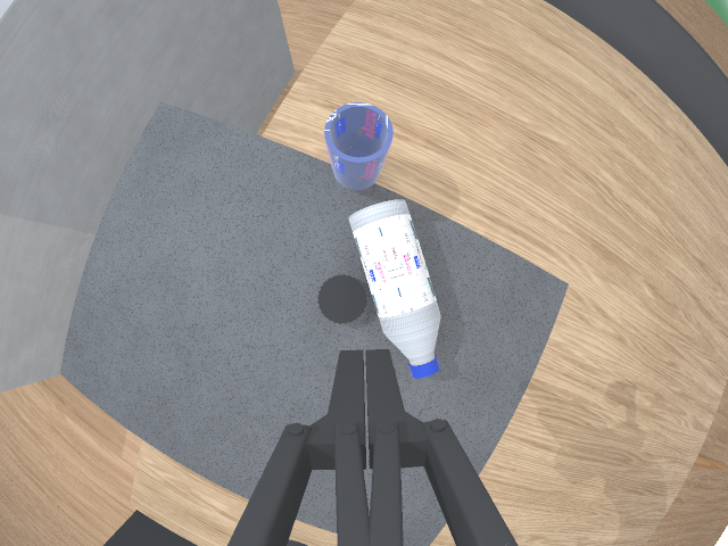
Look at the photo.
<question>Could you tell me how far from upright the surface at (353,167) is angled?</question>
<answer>1°.</answer>
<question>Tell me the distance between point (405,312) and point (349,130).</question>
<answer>18.4 centimetres.</answer>
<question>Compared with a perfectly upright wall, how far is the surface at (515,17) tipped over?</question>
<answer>90°.</answer>
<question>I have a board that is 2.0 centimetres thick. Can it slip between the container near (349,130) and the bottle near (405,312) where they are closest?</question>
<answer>Yes.</answer>
